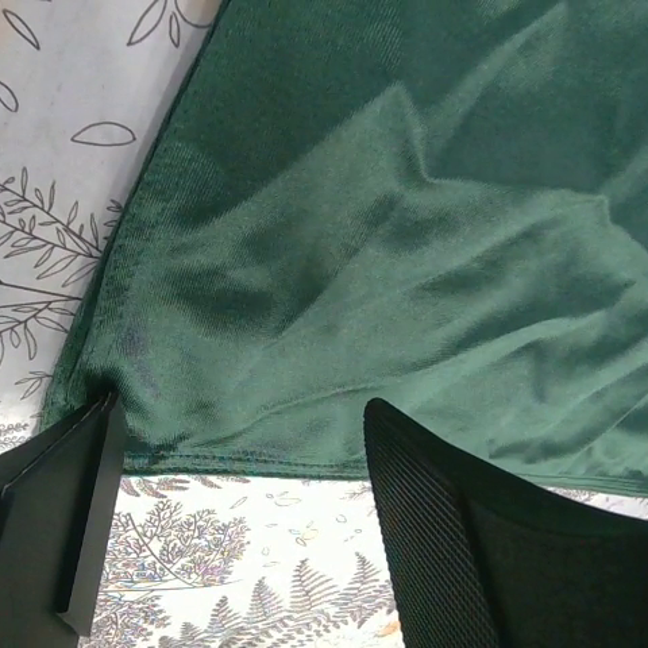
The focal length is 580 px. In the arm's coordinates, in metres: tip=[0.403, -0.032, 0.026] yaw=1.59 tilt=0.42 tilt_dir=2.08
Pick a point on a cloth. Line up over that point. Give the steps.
Cloth: at (470, 222)
Where the gripper would land: (225, 376)
Gap right in the picture ≈ 0.070 m
Gap up in the picture ≈ 0.035 m
Picture right, in the arm's axes = (cos(yaw), sin(yaw)) = (cos(1.59), sin(1.59)) = (-0.019, 1.000)
Picture up, in the arm's axes = (-sin(yaw), cos(yaw)) = (-1.000, -0.019)
Move = gap right × picture right + gap up × picture up = 0.070 × (-0.019, 1.000) + 0.035 × (-1.000, -0.019) = (-0.036, 0.069) m
New position = tip + move = (0.403, -0.032) + (-0.036, 0.069) = (0.367, 0.037) m
Distance to move = √((-0.036)² + 0.069²) = 0.078 m
Lined up to begin with (within 0.02 m)? 0.078 ≥ 0.02, so no
